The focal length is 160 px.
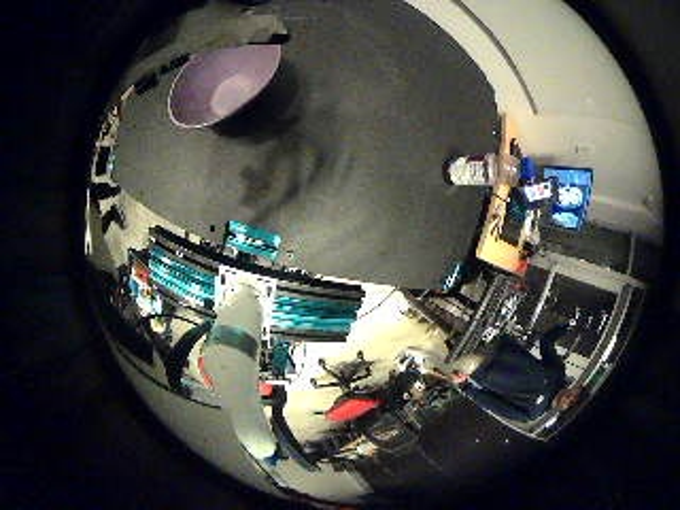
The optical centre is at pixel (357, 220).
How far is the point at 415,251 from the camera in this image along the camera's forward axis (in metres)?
0.36

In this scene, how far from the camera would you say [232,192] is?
0.21 m

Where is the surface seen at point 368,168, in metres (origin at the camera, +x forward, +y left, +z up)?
(0.295, -0.004, 0.088)

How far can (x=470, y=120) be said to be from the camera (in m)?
0.41

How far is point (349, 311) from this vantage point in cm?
43.0

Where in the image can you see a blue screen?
(568, 196)

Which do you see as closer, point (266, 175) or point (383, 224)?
point (266, 175)

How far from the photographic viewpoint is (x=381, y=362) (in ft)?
5.05

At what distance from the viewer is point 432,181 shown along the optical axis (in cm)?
36.3

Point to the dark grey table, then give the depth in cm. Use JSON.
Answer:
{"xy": [362, 160], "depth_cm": 28.8}

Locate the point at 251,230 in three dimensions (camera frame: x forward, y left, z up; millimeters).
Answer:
(236, 192, -24)

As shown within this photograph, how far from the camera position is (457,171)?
33.1cm

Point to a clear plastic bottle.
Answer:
[483,168]

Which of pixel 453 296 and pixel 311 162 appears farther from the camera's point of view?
pixel 453 296

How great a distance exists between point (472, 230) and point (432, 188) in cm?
23.5

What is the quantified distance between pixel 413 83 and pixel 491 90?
0.55m

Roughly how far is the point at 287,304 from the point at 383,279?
25.5cm

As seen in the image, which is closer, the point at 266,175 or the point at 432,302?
the point at 266,175

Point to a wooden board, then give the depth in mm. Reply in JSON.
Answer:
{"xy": [496, 228], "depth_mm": 563}

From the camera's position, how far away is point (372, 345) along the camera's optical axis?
1.42 meters

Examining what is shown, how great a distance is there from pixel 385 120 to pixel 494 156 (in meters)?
0.23
